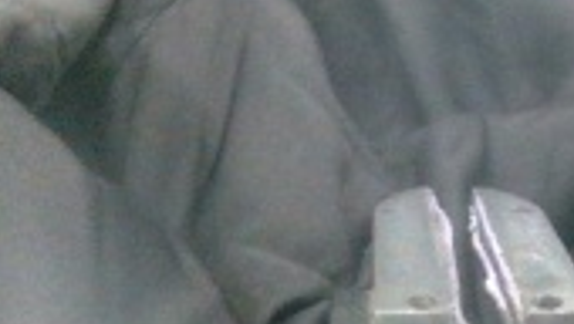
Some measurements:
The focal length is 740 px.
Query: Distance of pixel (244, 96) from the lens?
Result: 15.4 cm.
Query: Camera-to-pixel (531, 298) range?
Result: 7.5 cm.
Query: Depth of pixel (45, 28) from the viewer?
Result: 17.3 cm.
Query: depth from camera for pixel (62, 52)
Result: 17.3 cm.
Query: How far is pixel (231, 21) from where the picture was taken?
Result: 16.9 cm.
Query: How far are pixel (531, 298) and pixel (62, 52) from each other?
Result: 13.0 cm.
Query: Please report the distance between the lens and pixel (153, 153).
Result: 14.8 cm.
